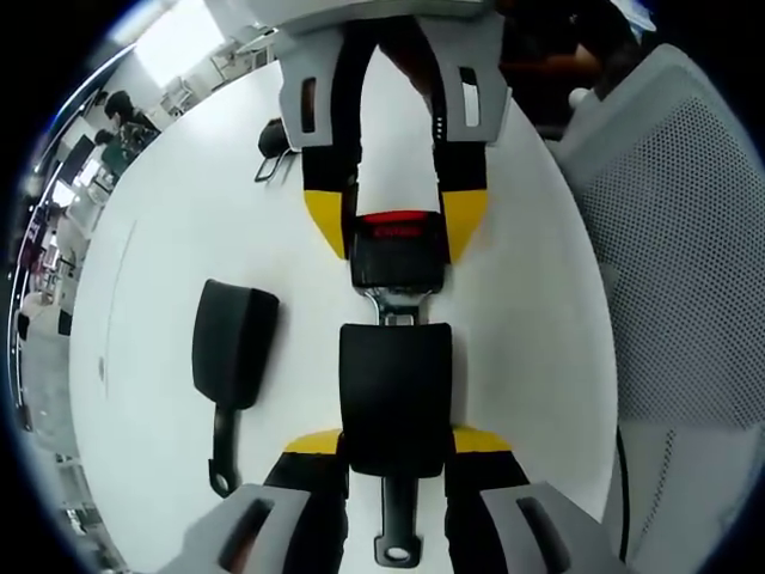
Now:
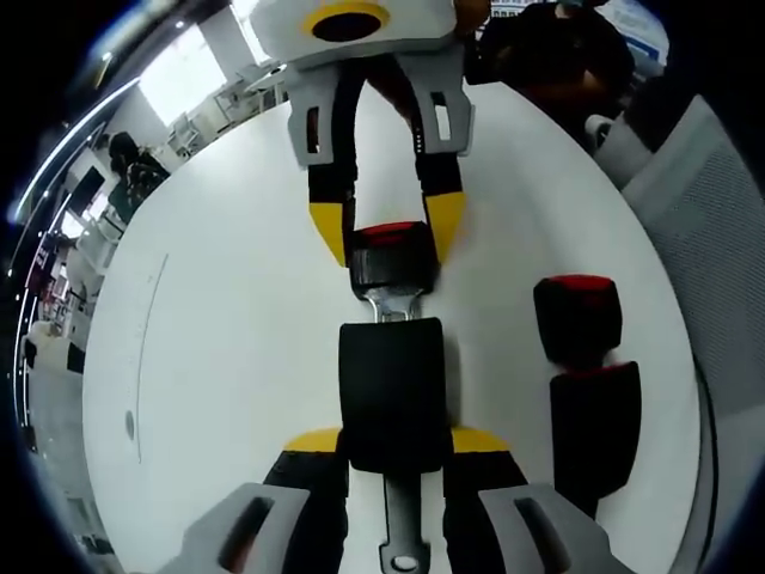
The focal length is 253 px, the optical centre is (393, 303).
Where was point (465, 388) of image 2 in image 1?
[289, 325]
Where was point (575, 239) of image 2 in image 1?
hidden
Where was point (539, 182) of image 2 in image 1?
hidden
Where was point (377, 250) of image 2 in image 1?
moved
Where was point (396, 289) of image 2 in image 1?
moved
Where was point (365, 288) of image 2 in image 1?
moved
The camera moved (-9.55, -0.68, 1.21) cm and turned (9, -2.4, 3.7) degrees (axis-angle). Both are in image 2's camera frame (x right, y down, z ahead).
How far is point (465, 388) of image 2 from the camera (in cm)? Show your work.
Same point in image 1: (289, 325)
Lens distortion: small
Corrected for the turn = (289, 325) rotated by (-9, 2.4, -3.7) degrees = (301, 372)
Disparity in x = 301 − 465 = -164 px
Pixels from centre = 301 − 393 = -92 px
Depth = (focal length × move right − pixels from centre × move ahead) ÷ disparity = (253 × (-9.55) − (-92) × 1.21) ÷ (-164) = (-2416.15 − (-111.32)) ÷ (-164) = -2304.83 ÷ (-164) = 14.1 cm
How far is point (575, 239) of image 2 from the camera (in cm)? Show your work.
Same point in image 1: hidden, so can't triangulate
Depth ≈ 15.2 cm
